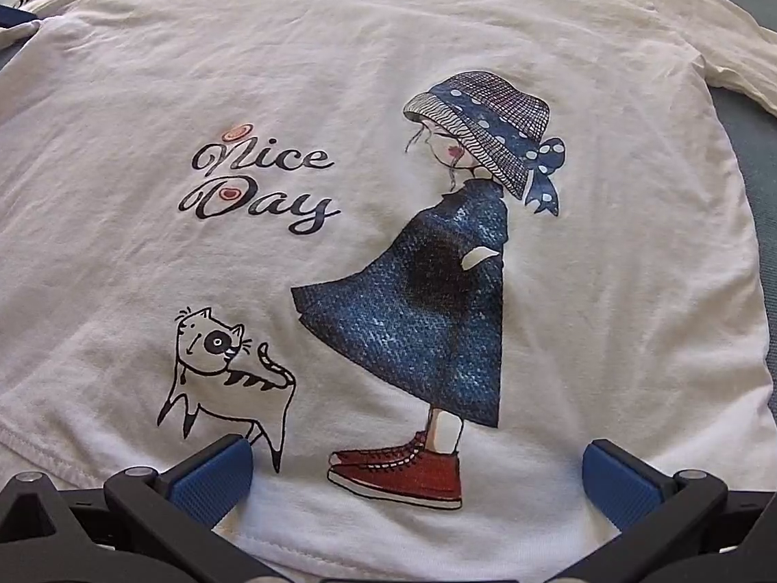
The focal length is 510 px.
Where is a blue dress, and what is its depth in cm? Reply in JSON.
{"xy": [415, 319], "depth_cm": 16.4}
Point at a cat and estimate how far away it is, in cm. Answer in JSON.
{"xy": [214, 387], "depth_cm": 15.2}
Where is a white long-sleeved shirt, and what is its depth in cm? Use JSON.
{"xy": [179, 232], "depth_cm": 17.9}
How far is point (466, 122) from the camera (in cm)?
20.3
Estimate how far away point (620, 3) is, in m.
0.260
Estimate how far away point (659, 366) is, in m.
0.156
